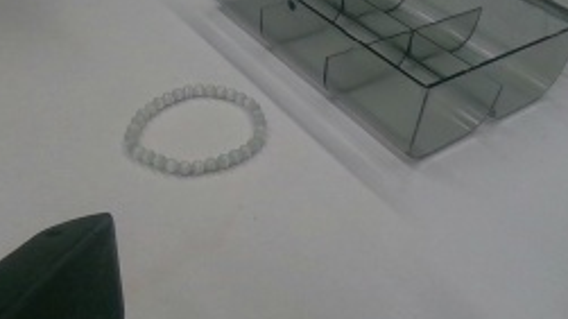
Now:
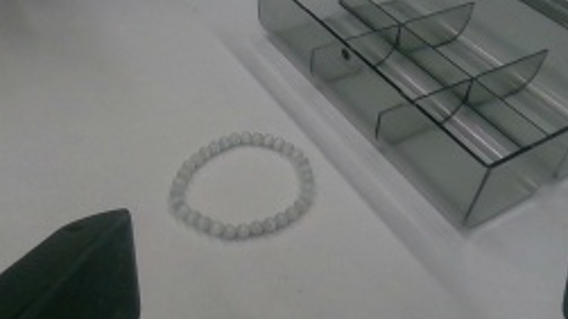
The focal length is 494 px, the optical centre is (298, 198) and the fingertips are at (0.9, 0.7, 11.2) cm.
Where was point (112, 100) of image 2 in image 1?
[64, 61]
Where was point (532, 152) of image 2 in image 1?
[466, 80]
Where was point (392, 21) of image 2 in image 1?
out of view
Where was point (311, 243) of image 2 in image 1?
[264, 176]
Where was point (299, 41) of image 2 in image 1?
[249, 7]
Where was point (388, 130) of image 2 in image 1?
[336, 78]
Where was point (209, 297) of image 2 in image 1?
[165, 224]
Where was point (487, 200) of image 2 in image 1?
[430, 129]
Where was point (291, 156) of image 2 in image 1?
[243, 104]
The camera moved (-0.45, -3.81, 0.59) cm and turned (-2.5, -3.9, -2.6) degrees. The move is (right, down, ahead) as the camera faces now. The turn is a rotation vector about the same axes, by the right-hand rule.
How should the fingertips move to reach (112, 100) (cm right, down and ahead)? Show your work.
Same point in image 1: (64, 61)
Lens distortion: small
Corrected for the turn = (64, 61) rotated by (2.5, 3.9, 2.6) degrees = (108, 32)
Shift in y = 32 - 100 = -68 px
Pixels from centre = 32 - 198 = -166 px
Depth = (focal length · move down - pixels from centre · move ahead) / shift = (494 · (-3.81) - (-166) · 0.59) / (-68) = (-1882.14 - (-97.94)) / (-68) = -1784.2 / (-68) = 26.2 cm
Right of the camera = (x - centre x) · depth / focal length = (112 - 298) · 26.2 / 494 = -9.9 cm
Down from the camera = (y - centre y) · depth / focal length = (100 - 198) · 26.2 / 494 = -5.2 cm
Offset = (right, down, depth) - fingertips = (-9.9, -5.2, 26.2) - (0.9, 0.7, 11.2) = (-10.8, -5.9, 15.0) cm
Between the fingers? no
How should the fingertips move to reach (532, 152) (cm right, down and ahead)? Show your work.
Same point in image 1: (466, 80)
Lens distortion: small
Corrected for the turn = (466, 80) rotated by (2.5, 3.9, 2.6) degrees = (513, 62)
Shift in y = 62 - 152 = -90 px
Pixels from centre = 62 - 198 = -136 px
Depth = (focal length · move down - pixels from centre · move ahead) / shift = (494 · (-3.81) - (-136) · 0.59) / (-90) = (-1882.14 - (-80.24)) / (-90) = -1801.9 / (-90) = 20.0 cm
Right of the camera = (x - centre x) · depth / focal length = (532 - 298) · 20.0 / 494 = 9.5 cm
Down from the camera = (y - centre y) · depth / focal length = (152 - 198) · 20.0 / 494 = -1.9 cm
Offset = (right, down, depth) - fingertips = (9.5, -1.9, 20.0) - (0.9, 0.7, 11.2) = (8.6, -2.6, 8.8) cm
Between the fingers? no
